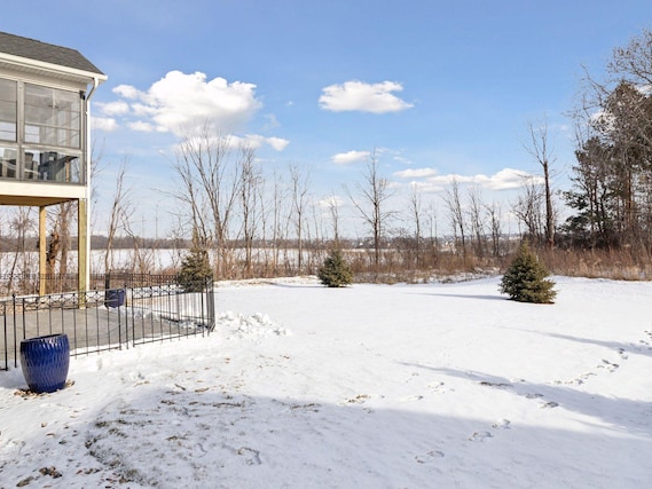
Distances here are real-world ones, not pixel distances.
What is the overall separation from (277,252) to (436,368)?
22.4m

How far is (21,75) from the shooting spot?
10541 mm

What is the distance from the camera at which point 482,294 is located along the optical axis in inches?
622

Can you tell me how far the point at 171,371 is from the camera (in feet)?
20.7

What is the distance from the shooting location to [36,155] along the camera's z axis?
10742 millimetres

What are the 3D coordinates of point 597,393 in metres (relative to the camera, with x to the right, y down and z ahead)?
(3.51, 1.93, 5.57)

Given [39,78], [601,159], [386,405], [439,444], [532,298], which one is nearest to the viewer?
[439,444]

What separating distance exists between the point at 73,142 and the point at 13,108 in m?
1.50

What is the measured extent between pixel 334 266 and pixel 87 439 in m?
14.9

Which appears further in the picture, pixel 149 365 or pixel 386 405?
pixel 149 365

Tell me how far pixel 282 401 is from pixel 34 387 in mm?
3227

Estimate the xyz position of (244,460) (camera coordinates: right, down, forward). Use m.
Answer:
(-0.69, 1.85, 3.60)

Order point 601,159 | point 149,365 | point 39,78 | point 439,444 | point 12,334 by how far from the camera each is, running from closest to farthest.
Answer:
point 439,444 < point 149,365 < point 12,334 < point 39,78 < point 601,159

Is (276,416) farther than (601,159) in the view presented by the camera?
No

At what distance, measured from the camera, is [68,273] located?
1861 centimetres

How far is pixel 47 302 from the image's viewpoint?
11356mm

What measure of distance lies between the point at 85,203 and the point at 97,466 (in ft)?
31.2

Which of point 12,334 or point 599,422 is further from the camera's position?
point 12,334

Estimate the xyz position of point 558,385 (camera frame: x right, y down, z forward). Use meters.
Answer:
(3.16, 1.92, 5.84)

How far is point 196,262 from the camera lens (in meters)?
17.8

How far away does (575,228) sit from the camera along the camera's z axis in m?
31.3

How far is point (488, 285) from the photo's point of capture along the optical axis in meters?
19.4

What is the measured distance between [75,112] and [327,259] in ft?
36.5
